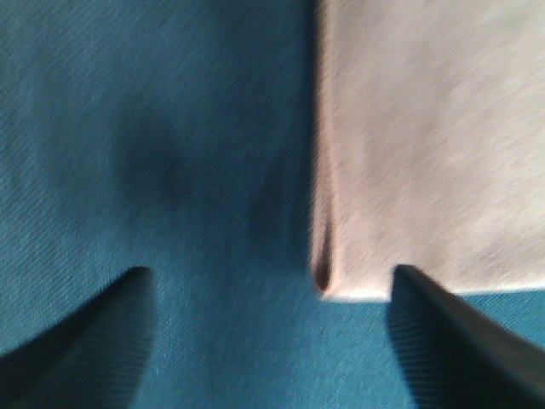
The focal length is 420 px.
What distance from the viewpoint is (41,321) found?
0.162m

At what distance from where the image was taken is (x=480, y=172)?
164 millimetres

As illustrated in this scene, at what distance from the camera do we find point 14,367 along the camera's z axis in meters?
0.070

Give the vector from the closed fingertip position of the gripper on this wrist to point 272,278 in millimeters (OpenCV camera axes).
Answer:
(1, 6, 49)

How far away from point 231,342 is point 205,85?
0.105m

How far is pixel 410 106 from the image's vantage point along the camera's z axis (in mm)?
154

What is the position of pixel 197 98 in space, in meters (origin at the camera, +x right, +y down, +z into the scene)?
(-0.025, -0.030, 0.144)

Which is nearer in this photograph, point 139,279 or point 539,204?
point 139,279

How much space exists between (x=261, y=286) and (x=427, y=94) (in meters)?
0.097

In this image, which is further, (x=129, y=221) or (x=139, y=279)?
(x=129, y=221)

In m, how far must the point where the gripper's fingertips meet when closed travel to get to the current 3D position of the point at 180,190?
0.056

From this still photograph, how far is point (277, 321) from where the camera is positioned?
17.6 centimetres

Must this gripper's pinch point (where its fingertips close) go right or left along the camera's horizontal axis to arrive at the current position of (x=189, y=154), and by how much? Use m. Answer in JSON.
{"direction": "left", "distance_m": 0.029}

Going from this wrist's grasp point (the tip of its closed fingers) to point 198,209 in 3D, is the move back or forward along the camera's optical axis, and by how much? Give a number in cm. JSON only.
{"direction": "forward", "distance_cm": 3.6}

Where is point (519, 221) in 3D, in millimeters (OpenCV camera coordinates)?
(101, 14, 173)

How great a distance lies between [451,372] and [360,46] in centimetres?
10.5

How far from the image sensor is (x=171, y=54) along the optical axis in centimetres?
13.9

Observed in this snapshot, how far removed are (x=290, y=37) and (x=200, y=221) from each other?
0.241 feet

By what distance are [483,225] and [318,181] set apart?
7.1 centimetres

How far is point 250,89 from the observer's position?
0.480 feet

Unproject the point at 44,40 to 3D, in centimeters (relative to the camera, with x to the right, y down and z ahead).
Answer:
(-7.1, -4.6, 13.4)

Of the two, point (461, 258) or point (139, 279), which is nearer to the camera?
point (139, 279)

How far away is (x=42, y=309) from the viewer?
0.528ft

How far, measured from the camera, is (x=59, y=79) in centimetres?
13.7

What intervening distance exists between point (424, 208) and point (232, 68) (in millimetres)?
92
